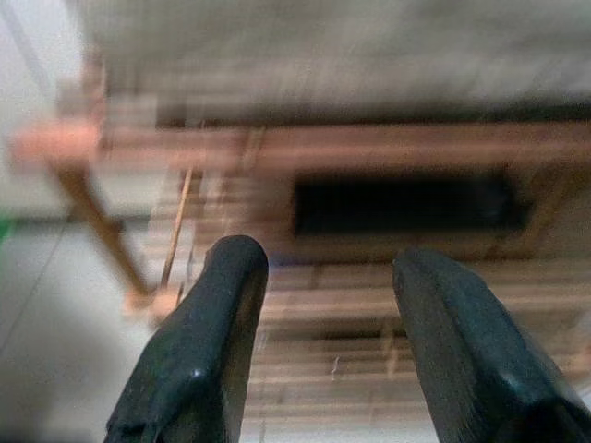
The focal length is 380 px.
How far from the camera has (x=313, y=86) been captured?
22.2 centimetres

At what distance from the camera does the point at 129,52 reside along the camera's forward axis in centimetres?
21.1

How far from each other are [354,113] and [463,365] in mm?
196

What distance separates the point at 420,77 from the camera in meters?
0.217

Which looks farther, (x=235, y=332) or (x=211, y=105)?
(x=211, y=105)

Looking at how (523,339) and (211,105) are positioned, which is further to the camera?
(211,105)

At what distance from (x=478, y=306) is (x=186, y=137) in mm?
225

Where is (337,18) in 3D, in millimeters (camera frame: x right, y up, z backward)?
(20, 106, -196)

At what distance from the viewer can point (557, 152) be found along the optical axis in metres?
0.261

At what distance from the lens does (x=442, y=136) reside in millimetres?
255

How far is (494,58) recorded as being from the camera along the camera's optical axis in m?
0.212

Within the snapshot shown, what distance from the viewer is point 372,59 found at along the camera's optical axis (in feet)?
0.688

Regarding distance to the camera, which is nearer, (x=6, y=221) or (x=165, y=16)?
(x=165, y=16)

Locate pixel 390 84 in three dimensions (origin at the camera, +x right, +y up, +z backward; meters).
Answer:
(0.054, 0.080, -0.220)

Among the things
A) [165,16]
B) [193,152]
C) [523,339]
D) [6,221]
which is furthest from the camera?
[6,221]

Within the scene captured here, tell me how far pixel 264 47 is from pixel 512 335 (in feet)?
0.632

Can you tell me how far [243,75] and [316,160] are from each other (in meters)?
0.074

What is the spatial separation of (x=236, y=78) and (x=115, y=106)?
0.272 ft

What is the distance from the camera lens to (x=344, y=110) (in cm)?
23.3

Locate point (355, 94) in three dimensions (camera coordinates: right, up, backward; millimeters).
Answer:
(34, 76, -225)

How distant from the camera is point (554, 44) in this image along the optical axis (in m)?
0.209

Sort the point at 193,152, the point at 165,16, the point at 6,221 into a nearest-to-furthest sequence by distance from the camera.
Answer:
the point at 165,16, the point at 193,152, the point at 6,221

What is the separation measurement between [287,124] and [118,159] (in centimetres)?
11.4
